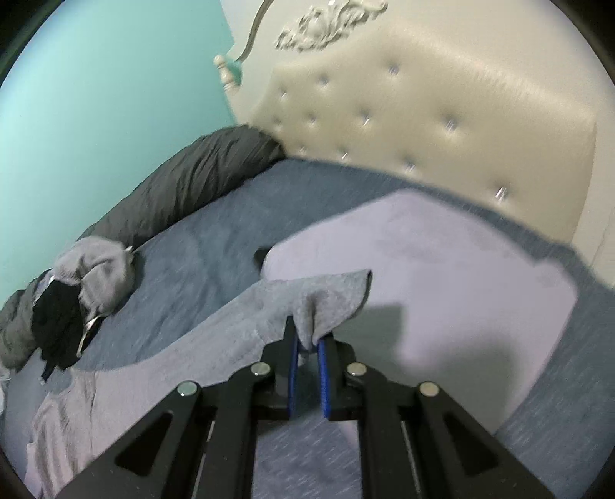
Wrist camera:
<question>Tell me how far it is between pixel (416, 141) and pixel (339, 425). Use cm. Just the number.</question>
<answer>44.0</answer>
<question>Between pixel (362, 94) and pixel (180, 139), how far is it? Use cm. Just the number.</question>
<answer>93.3</answer>
<question>distance camera pixel (362, 94)
Use cm. Just the number.</question>
<answer>36.4</answer>
<question>distance from camera to pixel (393, 98)? Use cm. Just the number.</question>
<answer>32.4</answer>
<question>Of pixel (339, 425) and pixel (309, 107), which sits deeper in the scene?</question>
<answer>pixel (309, 107)</answer>
<question>How far into the scene is pixel (125, 248), counting from the camera? Use cm. Just the number.</question>
<answer>64.0</answer>
<question>Measure the straight-line distance from pixel (309, 107) to pixel (393, 98). Use cm. Just the number.</question>
<answer>25.2</answer>
<question>What's the distance to pixel (180, 139) from the camera position? Use cm. Just the number.</question>
<answer>90.5</answer>
